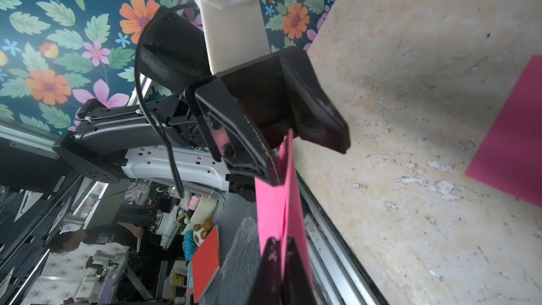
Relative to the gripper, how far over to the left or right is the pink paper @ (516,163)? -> Right 24.3 cm.
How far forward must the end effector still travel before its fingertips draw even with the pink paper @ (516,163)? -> Roughly 11.3 cm.
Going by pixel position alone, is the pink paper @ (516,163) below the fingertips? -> No.
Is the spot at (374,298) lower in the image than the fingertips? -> Yes.
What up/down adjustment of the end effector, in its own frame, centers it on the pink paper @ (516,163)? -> Down 3.5 cm.
